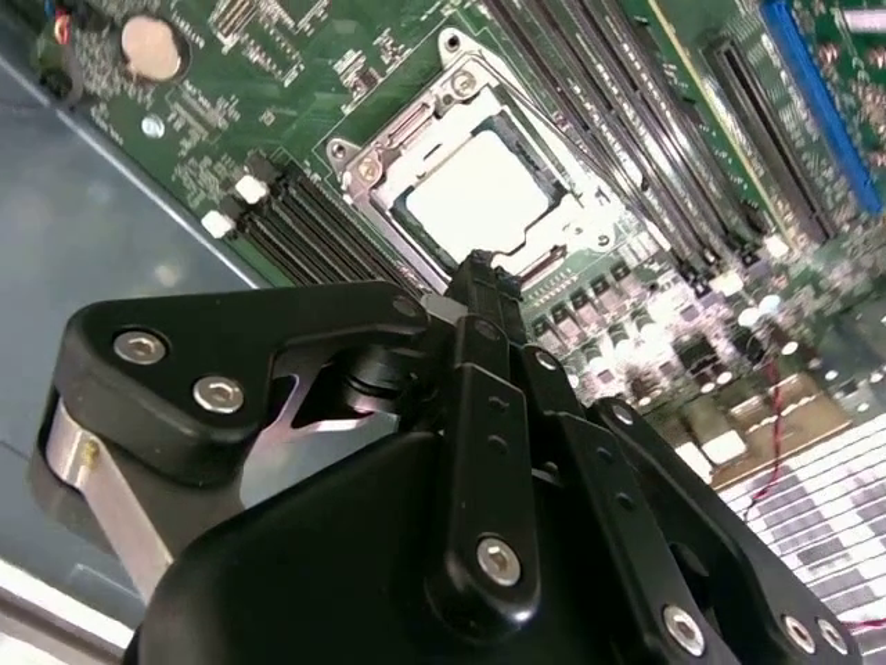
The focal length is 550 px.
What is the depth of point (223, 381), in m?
0.075
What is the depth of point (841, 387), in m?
0.227
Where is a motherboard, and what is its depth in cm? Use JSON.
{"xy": [666, 162], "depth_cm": 20.3}
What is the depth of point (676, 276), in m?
0.228
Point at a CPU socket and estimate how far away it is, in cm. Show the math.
Location: (468, 172)
Opposite edges: (404, 110), (557, 266)
Span in the image = √((557 − 404)² + (266 − 110)²) = 219 px
Actual span ≈ 8.3 cm
Depth = focal length × actual span / span in the image = 550 × 8.3 / 219 = 20.8 cm
